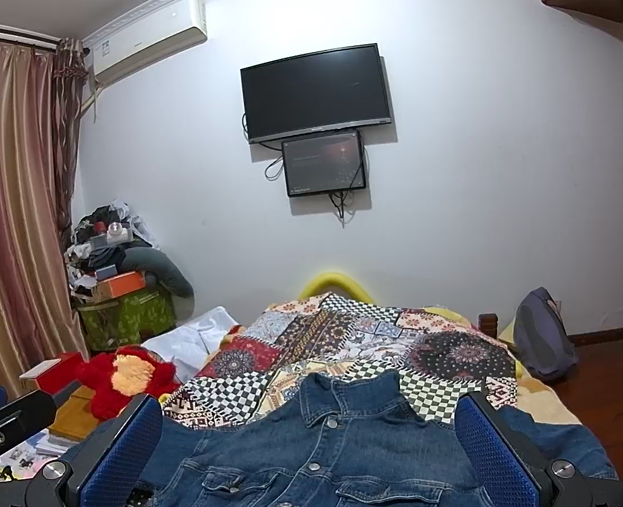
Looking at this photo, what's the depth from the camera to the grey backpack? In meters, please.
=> 1.39
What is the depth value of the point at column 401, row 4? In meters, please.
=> 1.50
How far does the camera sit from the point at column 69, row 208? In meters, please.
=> 1.98
